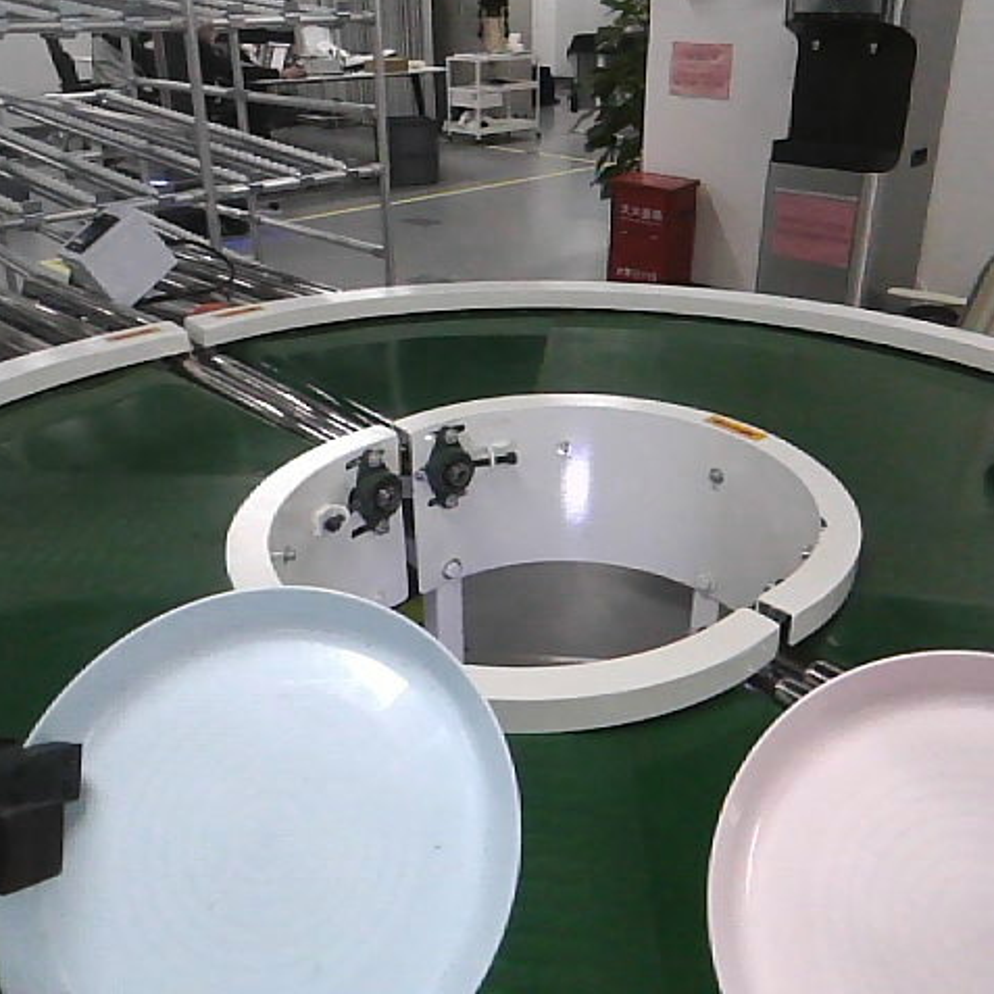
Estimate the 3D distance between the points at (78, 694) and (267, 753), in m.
0.074
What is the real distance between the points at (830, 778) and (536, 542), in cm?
98.0
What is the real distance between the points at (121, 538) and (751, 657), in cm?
65.2
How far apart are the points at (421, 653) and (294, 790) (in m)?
0.070
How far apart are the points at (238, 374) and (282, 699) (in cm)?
127.4
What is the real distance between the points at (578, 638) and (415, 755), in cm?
191.6
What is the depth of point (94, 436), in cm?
130.0
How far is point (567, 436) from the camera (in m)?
1.311
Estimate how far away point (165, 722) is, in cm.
39.9
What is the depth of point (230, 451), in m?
1.257
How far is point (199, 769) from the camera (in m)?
0.390
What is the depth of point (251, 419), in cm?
133.9
